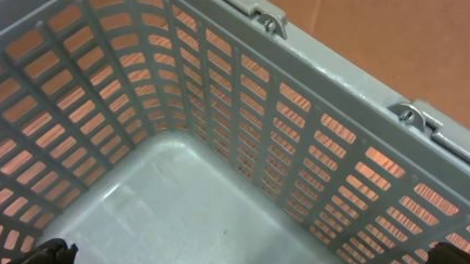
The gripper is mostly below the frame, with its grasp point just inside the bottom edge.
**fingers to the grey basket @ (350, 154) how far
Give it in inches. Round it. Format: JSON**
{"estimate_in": 6}

